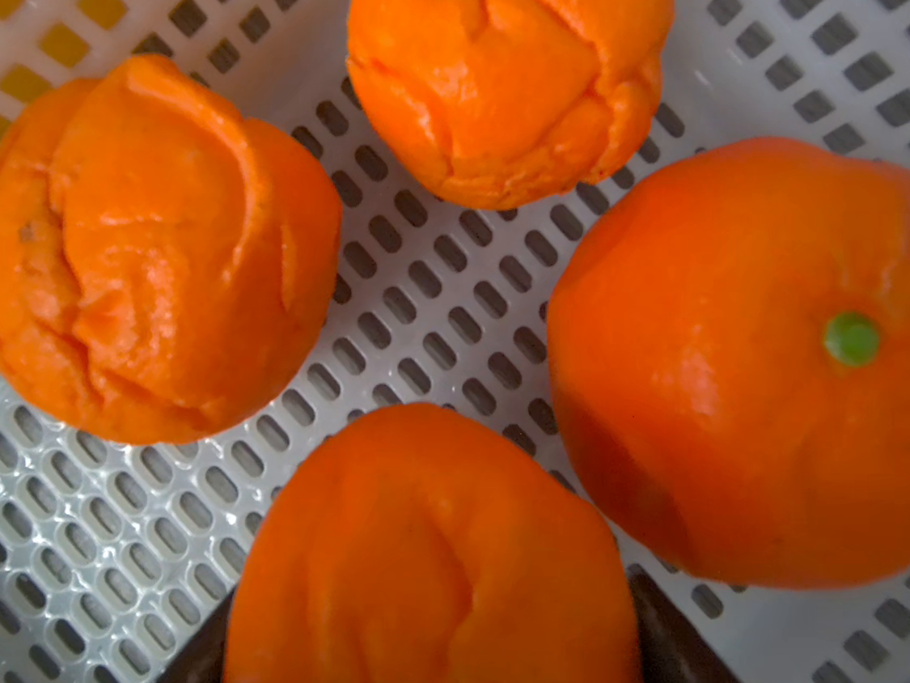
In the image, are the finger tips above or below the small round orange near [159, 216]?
below
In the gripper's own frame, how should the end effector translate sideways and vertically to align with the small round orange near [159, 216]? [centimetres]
5.0 left, 5.7 up
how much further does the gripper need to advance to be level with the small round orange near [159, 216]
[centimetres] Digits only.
2.4
